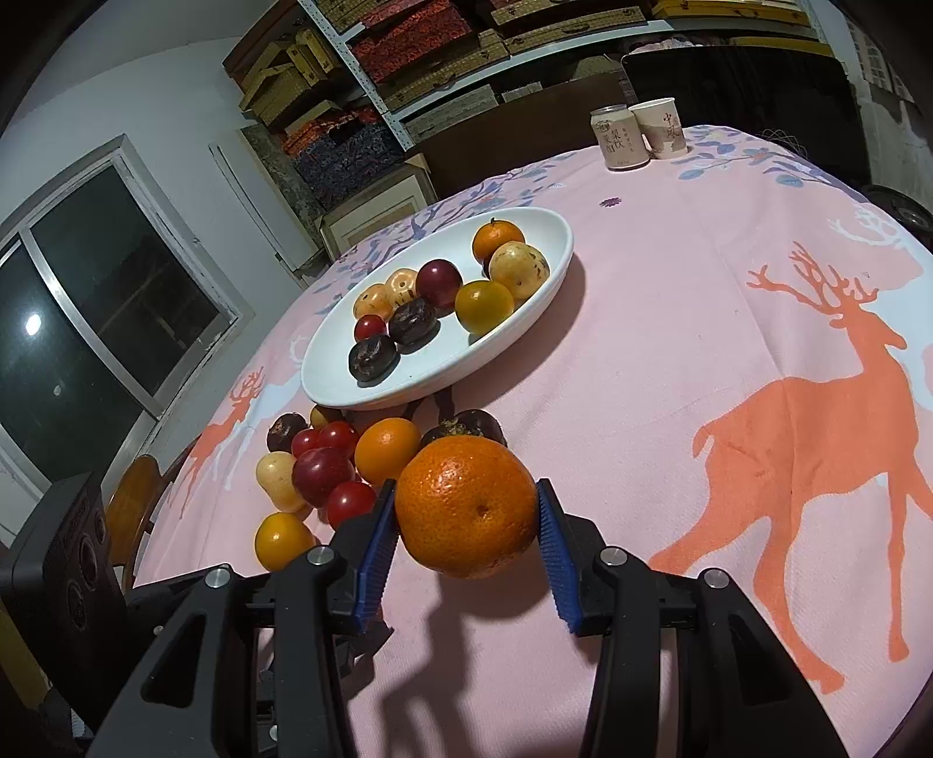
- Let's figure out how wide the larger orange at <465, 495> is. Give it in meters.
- ~0.044 meters
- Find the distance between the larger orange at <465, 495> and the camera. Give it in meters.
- ~0.100 meters
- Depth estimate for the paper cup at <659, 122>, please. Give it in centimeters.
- ~31.8 centimeters
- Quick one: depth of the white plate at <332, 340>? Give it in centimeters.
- ~33.6 centimeters
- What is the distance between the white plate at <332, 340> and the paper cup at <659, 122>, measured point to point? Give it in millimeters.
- ~495 millimeters
